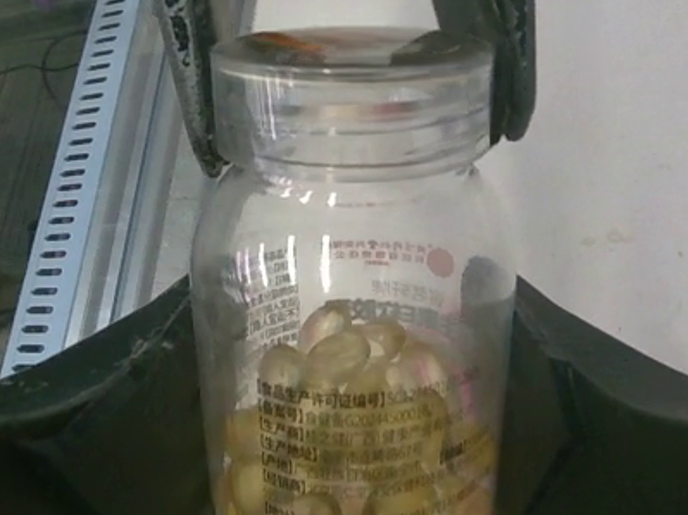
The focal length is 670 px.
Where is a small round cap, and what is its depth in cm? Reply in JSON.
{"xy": [318, 97], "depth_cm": 8.0}
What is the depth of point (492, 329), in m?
0.098
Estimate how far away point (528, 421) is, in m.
0.097
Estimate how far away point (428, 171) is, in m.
0.084
